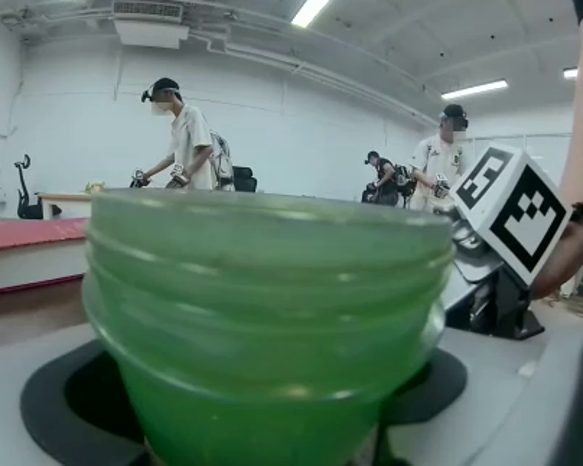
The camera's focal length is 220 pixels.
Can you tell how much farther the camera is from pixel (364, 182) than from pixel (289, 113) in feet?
3.4 feet.

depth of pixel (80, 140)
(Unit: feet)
6.9 feet.

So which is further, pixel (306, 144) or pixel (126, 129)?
Pixel (306, 144).

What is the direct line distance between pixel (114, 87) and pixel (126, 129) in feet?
2.3 feet.

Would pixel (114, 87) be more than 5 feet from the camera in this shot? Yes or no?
Yes.

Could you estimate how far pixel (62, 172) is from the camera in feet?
6.8 feet.

